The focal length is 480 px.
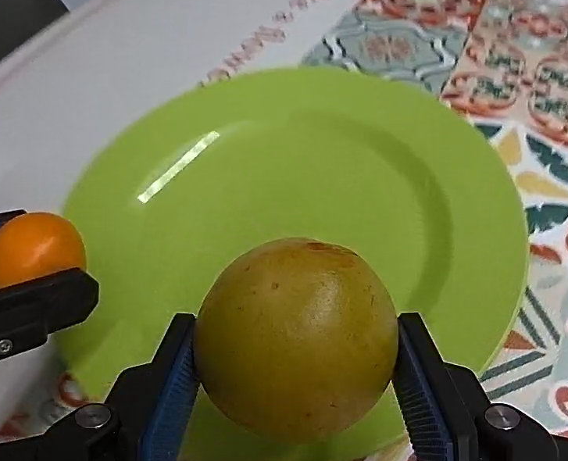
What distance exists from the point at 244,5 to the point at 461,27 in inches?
7.33

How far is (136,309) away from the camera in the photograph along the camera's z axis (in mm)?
203

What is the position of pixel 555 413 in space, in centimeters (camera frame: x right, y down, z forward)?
(10.4, 7.3, 15.7)

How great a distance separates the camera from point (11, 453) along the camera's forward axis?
0.225 feet

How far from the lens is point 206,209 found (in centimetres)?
23.8

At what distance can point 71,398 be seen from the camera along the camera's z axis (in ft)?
0.614

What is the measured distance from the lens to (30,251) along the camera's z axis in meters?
0.139

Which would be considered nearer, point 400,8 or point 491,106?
point 491,106

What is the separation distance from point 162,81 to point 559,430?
0.317 m

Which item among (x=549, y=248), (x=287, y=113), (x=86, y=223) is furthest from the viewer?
(x=287, y=113)

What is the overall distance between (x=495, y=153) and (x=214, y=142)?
14.8 cm

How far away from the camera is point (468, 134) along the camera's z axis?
225 millimetres

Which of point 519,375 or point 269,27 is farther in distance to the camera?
point 269,27

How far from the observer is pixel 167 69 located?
0.337 meters

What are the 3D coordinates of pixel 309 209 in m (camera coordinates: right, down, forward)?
(0.012, -0.010, 0.229)

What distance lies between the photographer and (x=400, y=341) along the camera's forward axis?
10.6 centimetres

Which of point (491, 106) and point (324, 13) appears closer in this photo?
point (491, 106)

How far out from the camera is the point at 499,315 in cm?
16.6

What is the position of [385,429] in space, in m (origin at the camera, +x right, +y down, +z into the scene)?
(0.033, 0.066, 0.148)

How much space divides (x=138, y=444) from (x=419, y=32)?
33.7 centimetres

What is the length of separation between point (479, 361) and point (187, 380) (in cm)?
10.7

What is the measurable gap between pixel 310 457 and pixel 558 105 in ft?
0.820

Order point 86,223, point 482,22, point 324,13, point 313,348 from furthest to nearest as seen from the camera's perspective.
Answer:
point 324,13 > point 482,22 > point 86,223 > point 313,348
